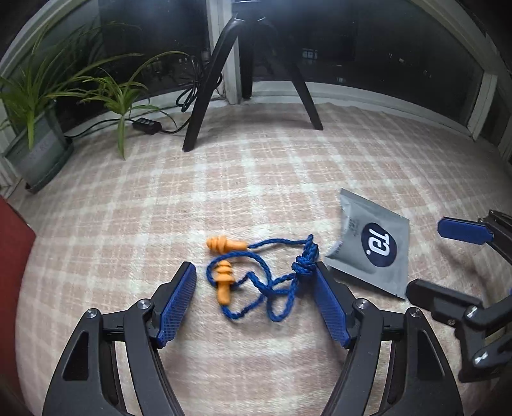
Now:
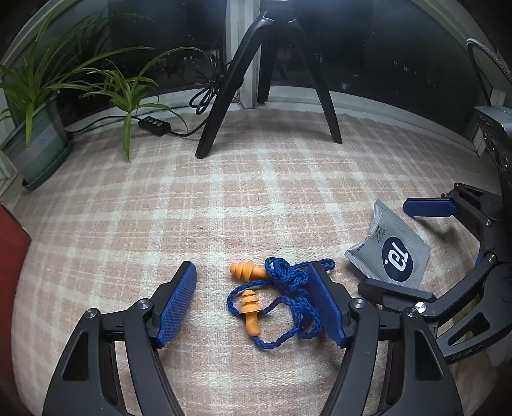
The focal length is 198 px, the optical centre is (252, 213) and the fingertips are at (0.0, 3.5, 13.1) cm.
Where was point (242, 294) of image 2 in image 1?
[218, 265]
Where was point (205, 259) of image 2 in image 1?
[186, 237]
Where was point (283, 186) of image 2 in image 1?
[260, 170]
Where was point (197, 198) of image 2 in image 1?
[182, 186]
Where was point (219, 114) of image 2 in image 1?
[200, 110]
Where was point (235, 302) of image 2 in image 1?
[212, 274]
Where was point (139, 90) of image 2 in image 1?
[130, 94]
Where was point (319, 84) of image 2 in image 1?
[295, 76]
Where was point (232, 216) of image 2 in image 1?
[212, 199]
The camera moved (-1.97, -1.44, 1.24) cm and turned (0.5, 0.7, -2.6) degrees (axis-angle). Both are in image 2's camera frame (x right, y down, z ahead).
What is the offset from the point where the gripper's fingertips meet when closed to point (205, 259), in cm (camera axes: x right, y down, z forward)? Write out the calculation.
Same point in image 1: (186, 237)
Lens distortion: small
Without the rotation = (186, 237) rotated by (-0.5, -0.7, 2.6) degrees = (182, 236)
Disparity in x = 182 - 205 = -23 px
Pixels from centre = 182 - 252 = -70 px
Depth = (focal length * move right - pixels from centre * move ahead) / disparity = (198 * (-1.97) - (-70) * 1.24) / (-23) = (-390.06 - (-86.8)) / (-23) = -303.26 / (-23) = 13.2 cm
Right of the camera ~ -3.3 cm
Down from the camera ~ 3.2 cm
Offset = (right, down, depth) - fingertips = (-3.3, 3.2, 13.2) - (0.0, 3.5, 13.1) = (-3.3, -0.3, 0.1) cm
Would closing now pinch that exact spot? maybe
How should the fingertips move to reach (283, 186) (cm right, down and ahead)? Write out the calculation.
Same point in image 1: (260, 170)
Lens distortion: small
Without the rotation = (260, 170) rotated by (-0.5, -0.7, 2.6) degrees = (259, 172)
Disparity in x = 259 - 283 = -24 px
Pixels from centre = 259 - 252 = 7 px
Depth = (focal length * move right - pixels from centre * move ahead) / disparity = (198 * (-1.97) - 7 * 1.24) / (-24) = (-390.06 - 8.68) / (-24) = -398.74 / (-24) = 16.6 cm
Right of the camera = (x - centre x) * depth / focal length = (283 - 252) * 16.6 / 198 = 2.6 cm
Down from the camera = (y - centre y) * depth / focal length = (186 - 213) * 16.6 / 198 = -2.3 cm
Offset = (right, down, depth) - fingertips = (2.6, -2.3, 16.6) - (0.0, 3.5, 13.1) = (2.6, -5.8, 3.5) cm
Would closing now pinch that exact spot? no
